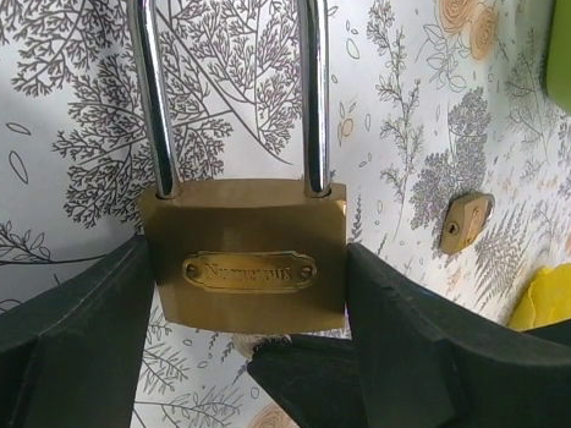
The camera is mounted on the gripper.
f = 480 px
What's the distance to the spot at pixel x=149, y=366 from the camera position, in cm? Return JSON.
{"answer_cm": 17.1}
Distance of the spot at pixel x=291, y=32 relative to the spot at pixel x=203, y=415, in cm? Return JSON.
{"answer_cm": 15.8}
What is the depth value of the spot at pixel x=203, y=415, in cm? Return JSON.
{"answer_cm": 20.5}
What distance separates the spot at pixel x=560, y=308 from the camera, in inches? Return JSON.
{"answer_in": 19.6}
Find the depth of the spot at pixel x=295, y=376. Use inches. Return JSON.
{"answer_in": 6.2}
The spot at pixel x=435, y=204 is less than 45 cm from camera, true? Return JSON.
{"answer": true}
